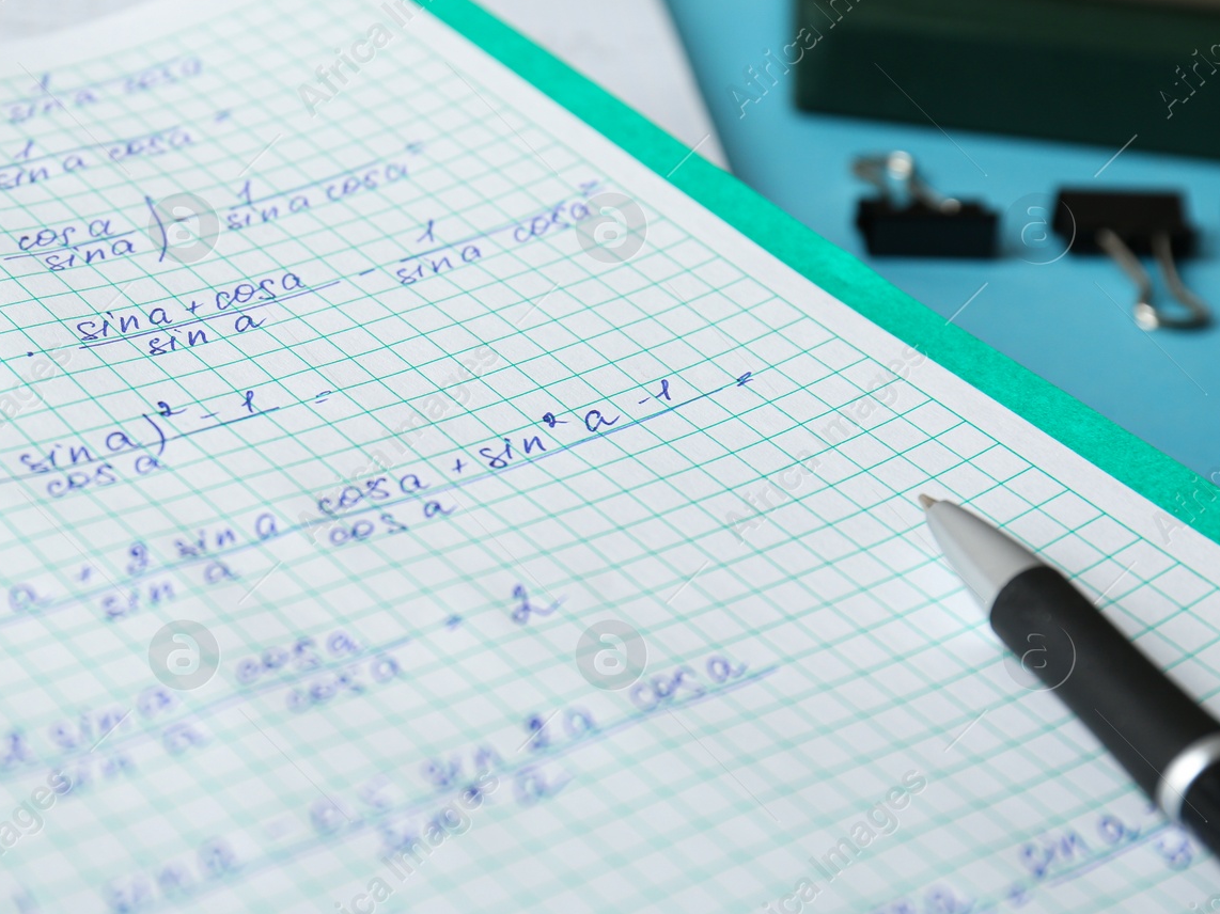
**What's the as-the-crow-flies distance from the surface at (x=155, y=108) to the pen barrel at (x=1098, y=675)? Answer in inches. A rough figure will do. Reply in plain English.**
I get 6 inches.

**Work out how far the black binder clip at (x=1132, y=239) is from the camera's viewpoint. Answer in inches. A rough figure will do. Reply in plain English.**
Its depth is about 14 inches.

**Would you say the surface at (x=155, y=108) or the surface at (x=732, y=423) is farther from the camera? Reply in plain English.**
It's the surface at (x=155, y=108).

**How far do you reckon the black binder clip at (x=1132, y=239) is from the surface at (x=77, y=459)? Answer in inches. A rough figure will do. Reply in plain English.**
Estimated: 7 inches.

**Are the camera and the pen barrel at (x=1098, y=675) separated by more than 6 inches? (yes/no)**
yes

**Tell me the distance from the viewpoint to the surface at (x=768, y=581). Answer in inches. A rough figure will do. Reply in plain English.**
It's roughly 10 inches from the lens.

